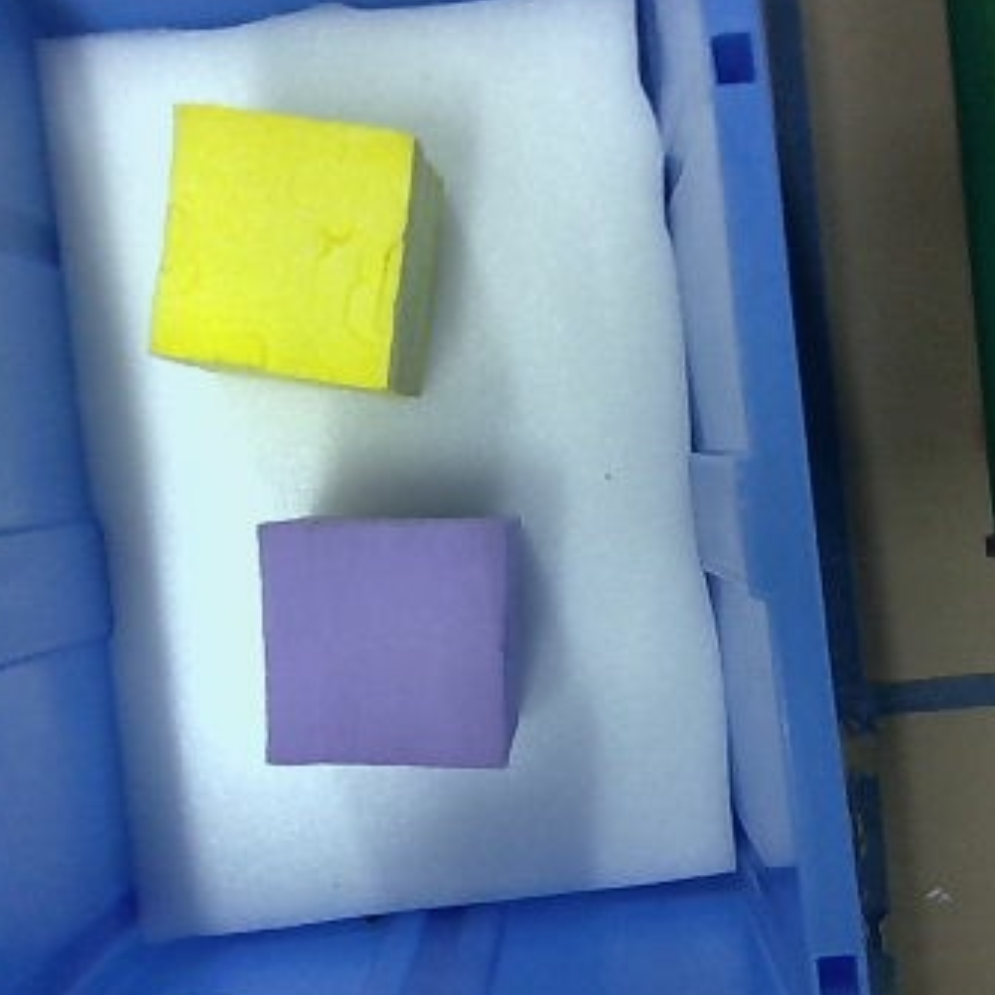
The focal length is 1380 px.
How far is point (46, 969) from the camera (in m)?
0.334
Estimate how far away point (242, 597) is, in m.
0.391
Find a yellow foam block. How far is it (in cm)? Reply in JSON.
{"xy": [299, 236], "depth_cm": 32.8}
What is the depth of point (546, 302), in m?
0.386
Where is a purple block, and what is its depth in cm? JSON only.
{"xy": [385, 609], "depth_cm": 33.0}
